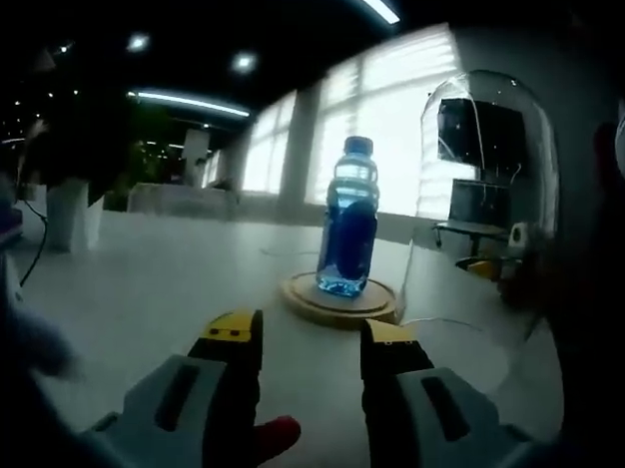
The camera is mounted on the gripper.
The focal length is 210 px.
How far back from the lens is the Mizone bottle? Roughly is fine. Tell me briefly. About 25 centimetres.
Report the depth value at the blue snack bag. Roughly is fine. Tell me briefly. I'd need a view that shows the blue snack bag, and this one doesn't.
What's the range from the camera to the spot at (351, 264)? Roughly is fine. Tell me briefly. It's roughly 26 centimetres from the lens.
